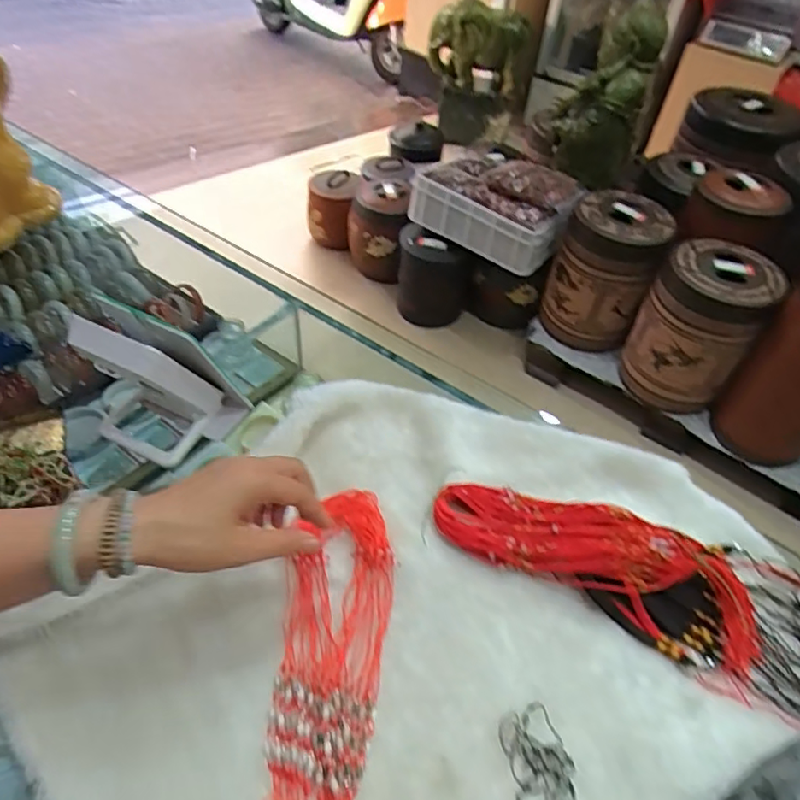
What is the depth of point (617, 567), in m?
0.480
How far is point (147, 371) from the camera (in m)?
0.517
